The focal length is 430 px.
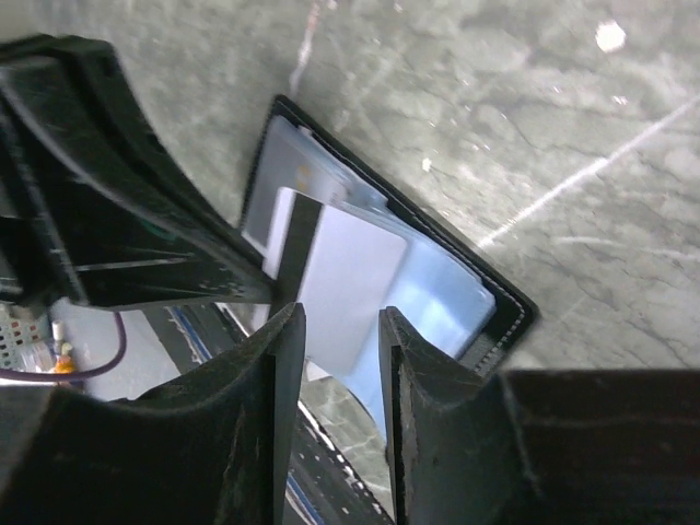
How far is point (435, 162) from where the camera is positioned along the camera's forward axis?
161 mm

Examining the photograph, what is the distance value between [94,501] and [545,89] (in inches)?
5.60

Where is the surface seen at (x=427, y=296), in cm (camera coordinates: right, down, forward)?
(2.6, 1.4, 16.4)

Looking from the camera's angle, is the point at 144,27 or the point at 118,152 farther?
the point at 144,27

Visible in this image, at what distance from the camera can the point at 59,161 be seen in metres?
0.153

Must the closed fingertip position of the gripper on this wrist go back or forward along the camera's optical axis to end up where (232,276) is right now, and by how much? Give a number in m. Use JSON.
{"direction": "forward", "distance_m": 0.036}

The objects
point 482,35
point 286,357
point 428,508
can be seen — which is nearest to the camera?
point 428,508

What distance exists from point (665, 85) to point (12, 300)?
23.2 cm

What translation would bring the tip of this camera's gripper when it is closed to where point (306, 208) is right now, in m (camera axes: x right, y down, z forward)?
(-0.017, -0.037, 0.023)

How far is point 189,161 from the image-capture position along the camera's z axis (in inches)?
11.53

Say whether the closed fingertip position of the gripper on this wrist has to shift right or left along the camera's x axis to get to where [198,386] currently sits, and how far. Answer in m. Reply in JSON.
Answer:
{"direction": "left", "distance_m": 0.026}

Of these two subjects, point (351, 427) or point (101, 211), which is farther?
point (351, 427)

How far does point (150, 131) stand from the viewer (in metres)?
0.179

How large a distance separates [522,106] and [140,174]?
0.146 meters

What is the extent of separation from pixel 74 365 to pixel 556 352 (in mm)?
795

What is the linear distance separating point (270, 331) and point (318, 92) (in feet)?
0.411

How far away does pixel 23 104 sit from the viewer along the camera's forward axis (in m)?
0.136

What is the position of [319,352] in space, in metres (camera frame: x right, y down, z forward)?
(-0.018, 0.045, 0.207)

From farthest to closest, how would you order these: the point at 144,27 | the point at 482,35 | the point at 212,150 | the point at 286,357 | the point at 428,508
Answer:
the point at 144,27, the point at 212,150, the point at 482,35, the point at 286,357, the point at 428,508

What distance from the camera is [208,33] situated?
24.6 cm

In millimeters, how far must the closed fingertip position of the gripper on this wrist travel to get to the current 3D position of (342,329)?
48

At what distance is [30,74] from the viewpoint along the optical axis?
13.7 cm

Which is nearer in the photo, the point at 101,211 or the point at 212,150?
the point at 101,211

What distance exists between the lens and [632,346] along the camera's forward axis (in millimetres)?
127

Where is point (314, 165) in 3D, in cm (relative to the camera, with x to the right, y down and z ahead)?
(-1.9, -4.1, 18.9)

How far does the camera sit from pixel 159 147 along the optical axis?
0.180 metres

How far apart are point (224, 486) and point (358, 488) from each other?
197 mm
